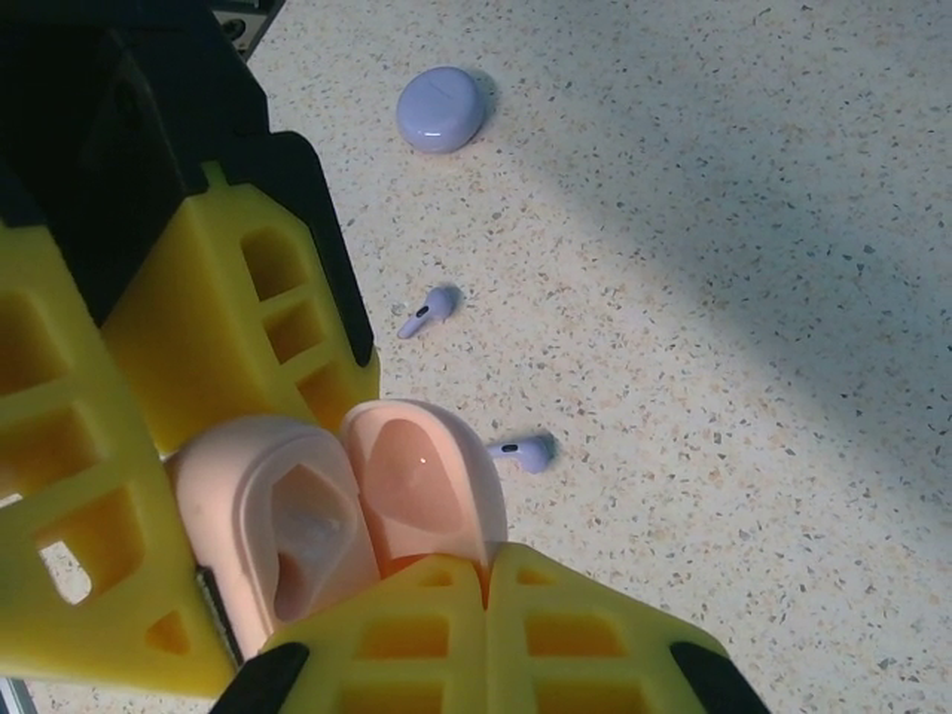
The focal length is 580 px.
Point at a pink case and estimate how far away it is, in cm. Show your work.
Location: (290, 543)
Endpoints: (197, 559), (356, 485)
Apparent span = √((356 − 197)² + (559 − 485)²) = 175 px
True span ≈ 2.2 cm
Distance from the camera = focal length × true span ÷ apparent span = 580 × 2.2 ÷ 175 = 7.3 cm
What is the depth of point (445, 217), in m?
0.314
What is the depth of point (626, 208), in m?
0.287
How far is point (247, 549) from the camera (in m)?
0.071
